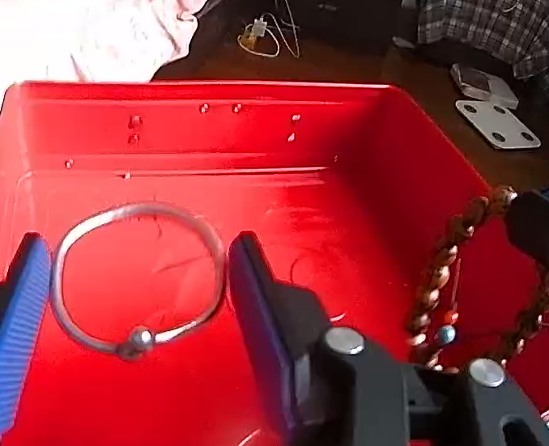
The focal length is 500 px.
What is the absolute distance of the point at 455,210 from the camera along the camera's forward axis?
0.894ft

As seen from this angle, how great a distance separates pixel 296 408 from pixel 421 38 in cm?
210.6

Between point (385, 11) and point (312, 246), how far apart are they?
1.755 metres

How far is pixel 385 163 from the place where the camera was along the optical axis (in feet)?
1.065

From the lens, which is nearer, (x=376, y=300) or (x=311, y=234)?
(x=376, y=300)

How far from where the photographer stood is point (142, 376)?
0.207 meters

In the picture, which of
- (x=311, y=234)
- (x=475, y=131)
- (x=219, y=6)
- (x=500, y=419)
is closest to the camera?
(x=500, y=419)

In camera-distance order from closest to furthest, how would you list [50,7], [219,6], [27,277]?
[27,277] → [50,7] → [219,6]

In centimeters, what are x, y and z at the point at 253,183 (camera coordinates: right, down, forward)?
(-1.3, -2.6, 32.3)

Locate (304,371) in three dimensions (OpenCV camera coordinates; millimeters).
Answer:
(6, 24, 77)

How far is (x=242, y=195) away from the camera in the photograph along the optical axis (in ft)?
1.022

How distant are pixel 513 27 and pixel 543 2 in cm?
19.6

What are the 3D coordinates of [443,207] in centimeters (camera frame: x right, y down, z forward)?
(10.0, -0.5, 28.1)

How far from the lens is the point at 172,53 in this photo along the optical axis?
41.44 inches

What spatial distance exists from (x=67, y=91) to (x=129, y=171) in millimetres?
69

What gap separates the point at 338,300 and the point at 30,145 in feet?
0.638

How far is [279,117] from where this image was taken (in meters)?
0.306

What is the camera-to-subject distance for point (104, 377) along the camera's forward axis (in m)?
0.201

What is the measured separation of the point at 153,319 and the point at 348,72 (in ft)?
5.441

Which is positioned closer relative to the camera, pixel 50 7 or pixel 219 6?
pixel 50 7

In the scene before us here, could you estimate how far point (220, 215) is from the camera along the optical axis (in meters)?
0.293

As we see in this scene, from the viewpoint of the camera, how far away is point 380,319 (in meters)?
0.265

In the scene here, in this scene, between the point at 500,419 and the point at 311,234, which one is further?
the point at 311,234
